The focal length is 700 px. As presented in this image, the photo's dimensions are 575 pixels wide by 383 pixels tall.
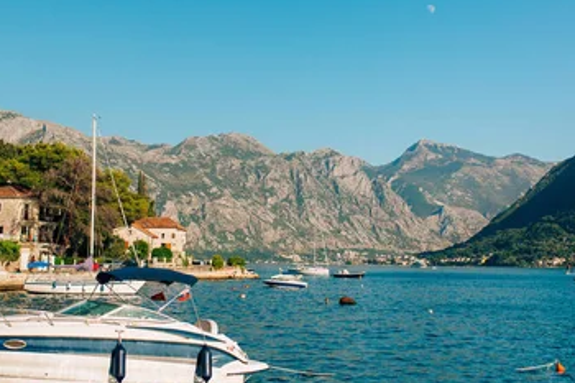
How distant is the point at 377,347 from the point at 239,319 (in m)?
16.7

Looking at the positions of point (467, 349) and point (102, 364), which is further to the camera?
point (467, 349)

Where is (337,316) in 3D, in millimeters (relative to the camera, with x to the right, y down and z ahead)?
(3959, 9899, 56878)

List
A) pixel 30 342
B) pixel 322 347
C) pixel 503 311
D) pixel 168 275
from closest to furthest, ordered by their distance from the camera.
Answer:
pixel 30 342 → pixel 168 275 → pixel 322 347 → pixel 503 311

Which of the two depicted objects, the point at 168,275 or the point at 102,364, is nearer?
the point at 102,364

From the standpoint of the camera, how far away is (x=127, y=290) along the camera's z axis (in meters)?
65.6

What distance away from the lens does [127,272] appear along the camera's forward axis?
25643mm

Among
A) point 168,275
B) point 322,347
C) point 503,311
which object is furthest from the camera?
point 503,311

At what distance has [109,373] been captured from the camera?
2186 centimetres

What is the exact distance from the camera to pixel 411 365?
103 feet

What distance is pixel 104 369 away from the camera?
861 inches

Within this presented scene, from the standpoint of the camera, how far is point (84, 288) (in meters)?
65.1

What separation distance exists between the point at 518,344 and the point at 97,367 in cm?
2607

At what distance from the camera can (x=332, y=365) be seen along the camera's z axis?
3074cm

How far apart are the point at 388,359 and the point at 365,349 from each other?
3374mm

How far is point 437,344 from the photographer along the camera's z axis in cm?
3928

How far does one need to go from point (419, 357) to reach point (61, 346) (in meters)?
18.4

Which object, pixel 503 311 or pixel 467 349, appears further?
pixel 503 311

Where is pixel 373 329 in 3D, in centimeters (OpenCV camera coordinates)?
(561, 897, 4677)

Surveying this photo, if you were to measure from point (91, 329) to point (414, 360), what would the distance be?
16683 mm

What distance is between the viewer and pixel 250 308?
6349cm

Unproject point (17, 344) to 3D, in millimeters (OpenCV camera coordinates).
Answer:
(-8112, 4569, 21159)

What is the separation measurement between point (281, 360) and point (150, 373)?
10.4 m
